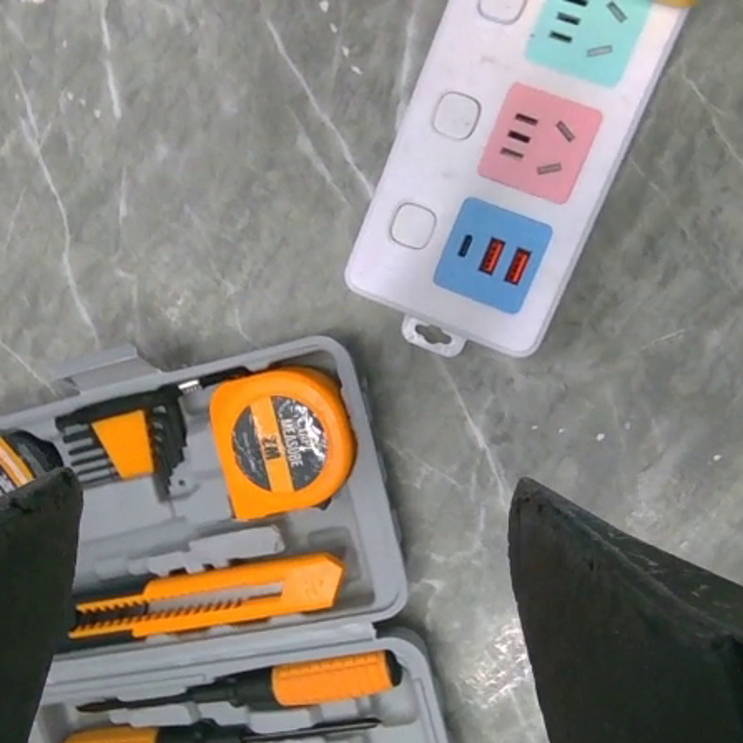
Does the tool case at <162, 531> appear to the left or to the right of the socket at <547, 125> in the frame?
left
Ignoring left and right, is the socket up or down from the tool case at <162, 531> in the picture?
up
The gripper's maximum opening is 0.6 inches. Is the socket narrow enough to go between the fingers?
no
